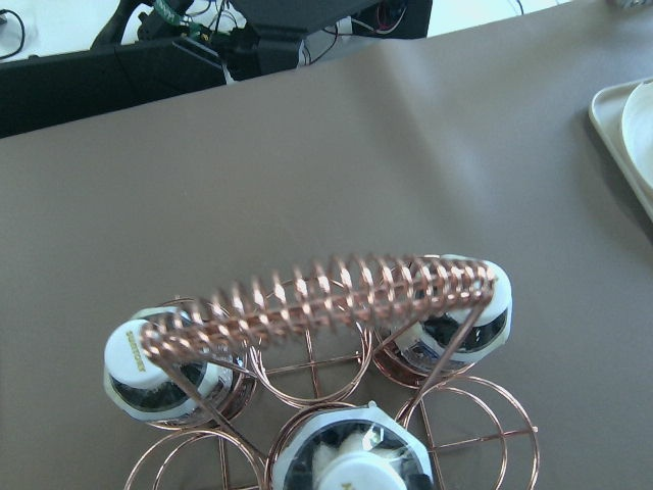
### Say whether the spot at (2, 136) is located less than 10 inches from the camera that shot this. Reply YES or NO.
NO.

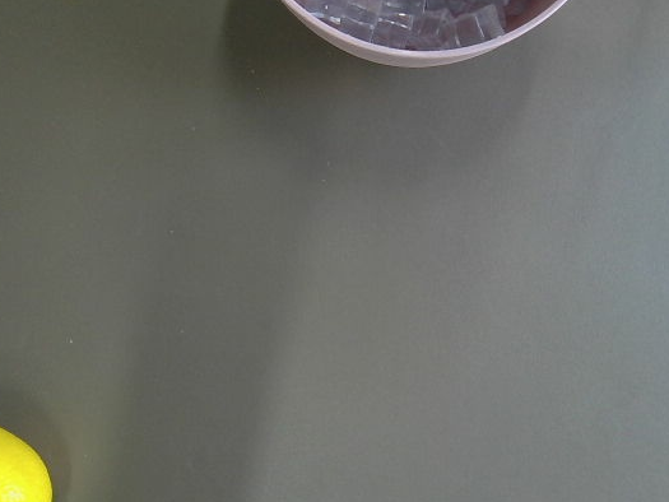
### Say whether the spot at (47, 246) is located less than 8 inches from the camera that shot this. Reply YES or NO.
NO.

